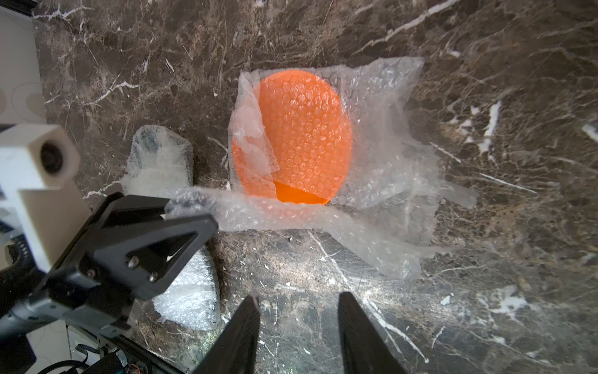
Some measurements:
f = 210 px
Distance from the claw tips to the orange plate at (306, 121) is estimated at 17.5 cm.
